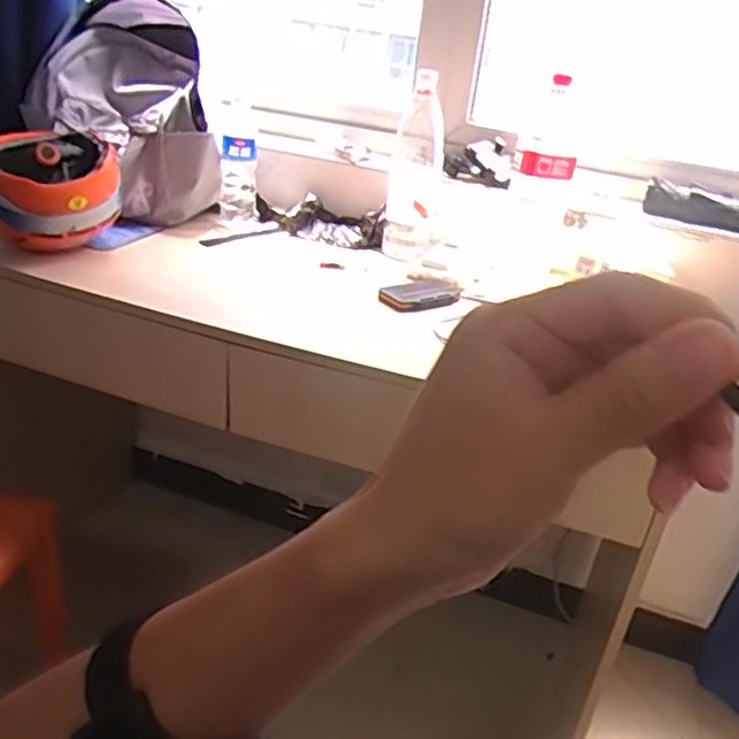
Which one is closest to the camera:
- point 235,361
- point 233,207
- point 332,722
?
point 235,361

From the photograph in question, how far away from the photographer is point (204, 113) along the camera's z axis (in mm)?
1307

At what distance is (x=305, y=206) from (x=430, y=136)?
0.27 meters

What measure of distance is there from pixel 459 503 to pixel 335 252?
3.774 feet

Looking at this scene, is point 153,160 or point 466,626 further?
point 466,626

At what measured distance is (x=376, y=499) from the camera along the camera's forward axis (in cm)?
22.1

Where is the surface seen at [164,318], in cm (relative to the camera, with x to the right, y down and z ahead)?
(-28.0, -6.8, 100.7)

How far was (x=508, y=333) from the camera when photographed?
0.20 metres

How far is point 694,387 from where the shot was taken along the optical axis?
172 mm

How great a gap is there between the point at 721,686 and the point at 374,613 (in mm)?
1396

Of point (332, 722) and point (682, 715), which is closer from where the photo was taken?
point (332, 722)

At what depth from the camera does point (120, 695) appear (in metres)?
0.25

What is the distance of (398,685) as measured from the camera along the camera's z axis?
4.358 feet

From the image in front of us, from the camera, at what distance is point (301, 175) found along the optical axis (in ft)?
4.72

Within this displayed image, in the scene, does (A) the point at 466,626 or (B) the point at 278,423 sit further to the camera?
(A) the point at 466,626

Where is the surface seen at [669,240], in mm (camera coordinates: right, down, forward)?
(516, -220, 1239)

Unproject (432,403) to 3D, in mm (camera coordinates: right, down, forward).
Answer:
(19, 10, 215)

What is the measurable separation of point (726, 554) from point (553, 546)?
33.8 cm

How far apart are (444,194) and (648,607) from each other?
89.0cm

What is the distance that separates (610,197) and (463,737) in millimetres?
1010

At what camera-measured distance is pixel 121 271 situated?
120.6 cm

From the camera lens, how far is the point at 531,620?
5.055ft

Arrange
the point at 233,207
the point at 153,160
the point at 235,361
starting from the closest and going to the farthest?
the point at 235,361 < the point at 153,160 < the point at 233,207
